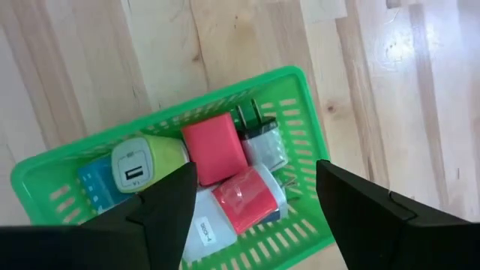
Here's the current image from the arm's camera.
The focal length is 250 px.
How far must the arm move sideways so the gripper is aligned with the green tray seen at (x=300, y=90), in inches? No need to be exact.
1in right
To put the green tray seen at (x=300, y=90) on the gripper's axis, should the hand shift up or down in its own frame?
up
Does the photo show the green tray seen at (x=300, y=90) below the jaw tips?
no
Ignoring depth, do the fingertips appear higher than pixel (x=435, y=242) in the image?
yes
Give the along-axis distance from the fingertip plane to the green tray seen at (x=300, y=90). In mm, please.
48mm
